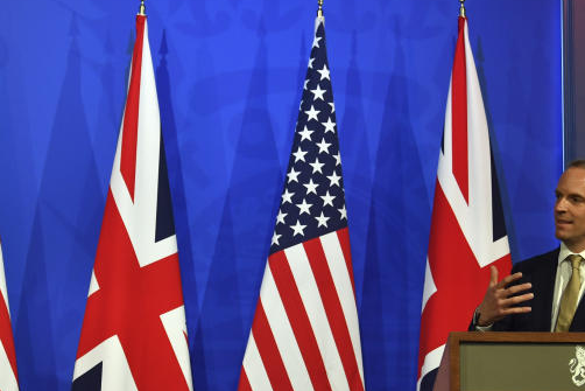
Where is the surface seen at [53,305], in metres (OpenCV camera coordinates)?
(-0.97, 0.44, 4.72)

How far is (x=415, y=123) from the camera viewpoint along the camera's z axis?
489cm

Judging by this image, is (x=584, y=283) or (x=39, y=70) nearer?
(x=584, y=283)

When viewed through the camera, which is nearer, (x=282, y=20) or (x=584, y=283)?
(x=584, y=283)

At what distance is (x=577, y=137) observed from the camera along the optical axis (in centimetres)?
477

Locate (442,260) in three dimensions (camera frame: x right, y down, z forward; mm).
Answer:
(570, 249, 4533)

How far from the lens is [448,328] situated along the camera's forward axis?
4.47 metres

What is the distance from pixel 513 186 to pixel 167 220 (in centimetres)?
142

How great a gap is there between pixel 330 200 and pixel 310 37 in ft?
2.59

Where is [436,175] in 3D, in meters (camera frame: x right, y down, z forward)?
(0.58, -0.08, 4.80)

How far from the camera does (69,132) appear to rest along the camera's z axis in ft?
15.8

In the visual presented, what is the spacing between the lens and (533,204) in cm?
484

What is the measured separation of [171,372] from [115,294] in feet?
1.19

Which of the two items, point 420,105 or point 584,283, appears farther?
point 420,105

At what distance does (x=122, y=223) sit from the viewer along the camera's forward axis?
14.7ft

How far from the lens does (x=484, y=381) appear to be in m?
2.78

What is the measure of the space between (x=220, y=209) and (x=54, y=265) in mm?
716

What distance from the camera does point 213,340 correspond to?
4.74m

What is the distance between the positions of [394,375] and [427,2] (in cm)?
155

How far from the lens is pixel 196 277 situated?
4.77 metres

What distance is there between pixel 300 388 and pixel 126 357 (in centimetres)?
66
